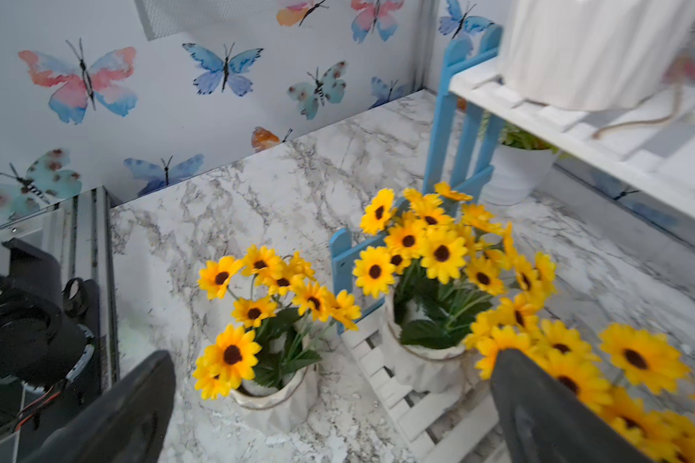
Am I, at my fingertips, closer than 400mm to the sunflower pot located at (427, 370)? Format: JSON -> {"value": true}
